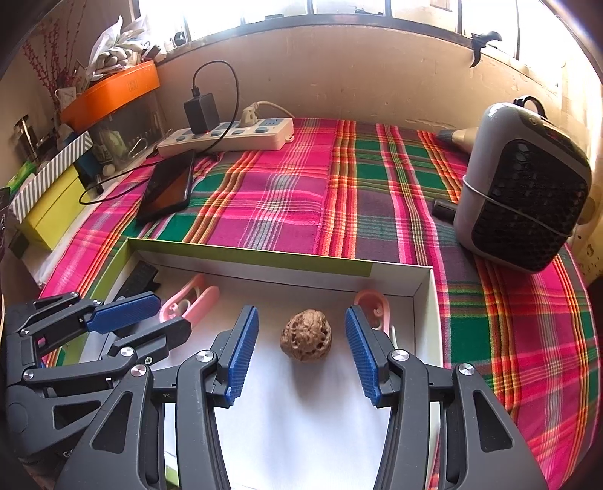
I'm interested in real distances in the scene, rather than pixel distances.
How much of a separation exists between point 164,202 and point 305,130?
9.90 inches

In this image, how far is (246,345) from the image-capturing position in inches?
3.71

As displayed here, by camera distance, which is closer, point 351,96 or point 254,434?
point 254,434

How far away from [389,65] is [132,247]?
47.3 cm

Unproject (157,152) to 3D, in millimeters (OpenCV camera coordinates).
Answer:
(-305, -216, 396)

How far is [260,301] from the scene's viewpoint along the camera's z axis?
158mm

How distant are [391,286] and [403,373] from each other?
8.1 centimetres

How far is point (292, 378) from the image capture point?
124 mm

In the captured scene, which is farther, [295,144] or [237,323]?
[295,144]

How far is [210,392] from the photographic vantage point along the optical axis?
63 millimetres

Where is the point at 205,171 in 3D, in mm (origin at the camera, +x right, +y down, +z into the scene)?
(-132, -113, 291)

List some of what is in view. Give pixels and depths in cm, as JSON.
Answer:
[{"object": "plaid cloth", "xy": [302, 196], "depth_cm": 22.6}, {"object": "white box", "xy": [422, 287], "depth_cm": 13.0}, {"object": "walnut", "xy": [306, 336], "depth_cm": 11.4}]

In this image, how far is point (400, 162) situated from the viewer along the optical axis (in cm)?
26.9

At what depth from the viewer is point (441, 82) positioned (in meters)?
0.278

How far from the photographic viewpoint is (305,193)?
0.229 metres

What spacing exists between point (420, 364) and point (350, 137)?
34.0 cm

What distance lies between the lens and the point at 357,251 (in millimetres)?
181

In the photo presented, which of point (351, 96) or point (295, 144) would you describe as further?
point (351, 96)
